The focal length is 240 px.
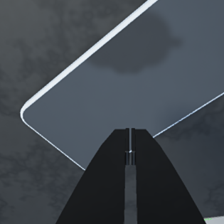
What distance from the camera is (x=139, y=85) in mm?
152

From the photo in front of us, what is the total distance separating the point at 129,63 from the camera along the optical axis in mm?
144

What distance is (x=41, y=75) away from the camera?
0.160m

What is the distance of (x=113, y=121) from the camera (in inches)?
6.64

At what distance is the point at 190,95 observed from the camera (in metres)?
0.154

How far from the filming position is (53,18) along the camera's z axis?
0.456 feet

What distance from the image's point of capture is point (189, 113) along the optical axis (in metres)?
0.162
